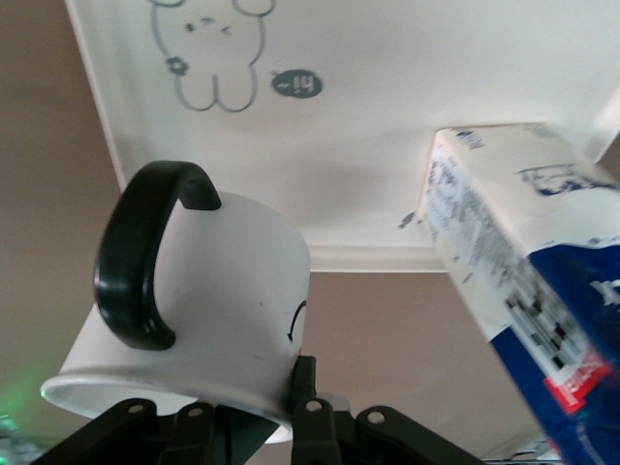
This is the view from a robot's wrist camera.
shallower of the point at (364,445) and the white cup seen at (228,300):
the point at (364,445)
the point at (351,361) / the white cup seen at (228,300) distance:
0.314 m
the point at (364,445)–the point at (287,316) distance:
0.060 m
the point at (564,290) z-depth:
0.147 m
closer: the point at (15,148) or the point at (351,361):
the point at (15,148)
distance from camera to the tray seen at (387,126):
0.230 m
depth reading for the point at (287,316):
0.154 m
